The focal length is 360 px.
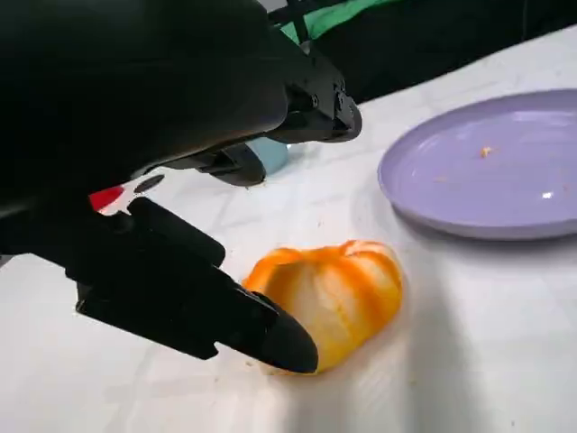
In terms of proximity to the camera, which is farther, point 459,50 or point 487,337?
point 459,50

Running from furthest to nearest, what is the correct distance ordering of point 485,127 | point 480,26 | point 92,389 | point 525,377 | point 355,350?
point 480,26, point 485,127, point 92,389, point 355,350, point 525,377

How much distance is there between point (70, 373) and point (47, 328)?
100 mm

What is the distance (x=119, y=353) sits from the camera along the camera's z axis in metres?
0.280

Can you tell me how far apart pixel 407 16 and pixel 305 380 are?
76.0cm

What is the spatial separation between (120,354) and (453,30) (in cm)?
80.1

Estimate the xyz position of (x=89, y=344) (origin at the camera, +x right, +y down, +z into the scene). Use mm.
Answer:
(-177, 110, 305)

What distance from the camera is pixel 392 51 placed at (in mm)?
758

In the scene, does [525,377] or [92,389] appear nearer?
[525,377]

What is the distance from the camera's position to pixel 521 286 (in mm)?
199

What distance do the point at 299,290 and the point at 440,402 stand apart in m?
0.087

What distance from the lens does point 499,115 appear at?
1.092 feet

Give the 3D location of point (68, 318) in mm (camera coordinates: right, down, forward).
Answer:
(-226, 102, 353)

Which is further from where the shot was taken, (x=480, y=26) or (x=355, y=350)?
(x=480, y=26)

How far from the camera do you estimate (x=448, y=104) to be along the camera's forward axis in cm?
44.1

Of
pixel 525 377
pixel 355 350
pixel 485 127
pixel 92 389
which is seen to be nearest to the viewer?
pixel 525 377

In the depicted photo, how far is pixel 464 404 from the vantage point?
16.0 centimetres

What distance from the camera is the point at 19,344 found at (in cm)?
34.7

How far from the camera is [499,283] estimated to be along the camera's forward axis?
0.206 metres

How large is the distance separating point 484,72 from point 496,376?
0.455 metres

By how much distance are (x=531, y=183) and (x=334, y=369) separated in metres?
0.198

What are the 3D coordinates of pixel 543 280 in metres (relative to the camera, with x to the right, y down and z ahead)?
(0.140, 0.035, 0.196)

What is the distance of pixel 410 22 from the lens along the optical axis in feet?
2.377
